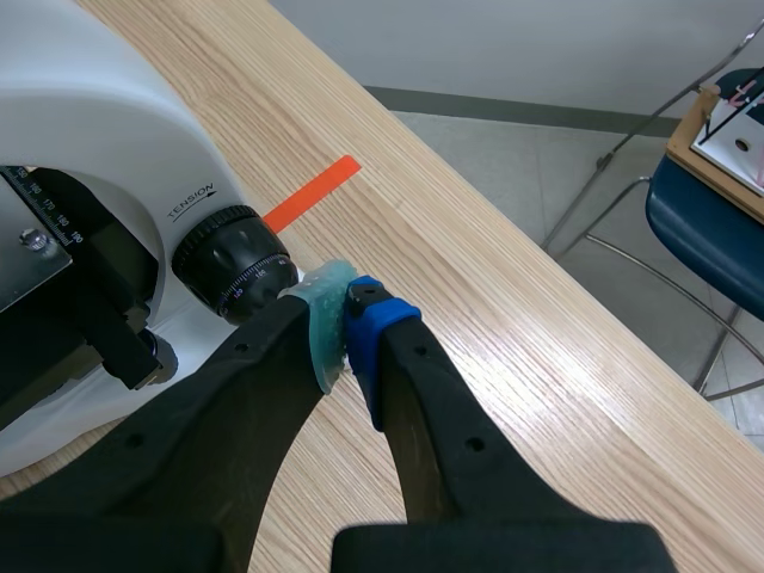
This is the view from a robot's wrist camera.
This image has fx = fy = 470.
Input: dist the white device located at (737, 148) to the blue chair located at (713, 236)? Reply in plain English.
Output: Straight-line distance, the white device located at (737, 148) to the blue chair located at (713, 236): 7.1 in.
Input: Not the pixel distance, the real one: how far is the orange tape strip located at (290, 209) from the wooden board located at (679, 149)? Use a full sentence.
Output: Taking depth into account, the orange tape strip located at (290, 209) and the wooden board located at (679, 149) are 32.8 in apart.
